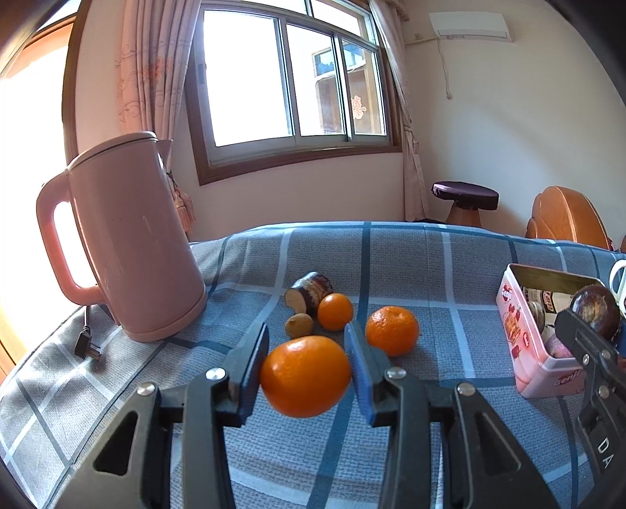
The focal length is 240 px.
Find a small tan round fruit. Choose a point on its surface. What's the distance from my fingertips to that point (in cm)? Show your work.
Where the fingertips would meet: pixel (305, 330), depth: about 13.1 cm
Small tan round fruit: pixel (298, 325), depth: about 21.7 cm
Ahead = object depth - fingertip depth = 21.7 - 13.1 = 8.6 cm
Right of the fingertips: about -0.6 cm
Down from the fingertips: about 1.9 cm
Total distance = sqrt(ahead^2 + right^2 + down^2) = sqrt(8.6^2 + (-0.6)^2 + 1.9^2) = 8.8 cm
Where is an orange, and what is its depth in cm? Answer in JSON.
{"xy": [305, 375], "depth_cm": 8.7}
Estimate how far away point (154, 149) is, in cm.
20.2
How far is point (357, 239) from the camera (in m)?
0.293
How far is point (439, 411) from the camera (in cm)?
6.1
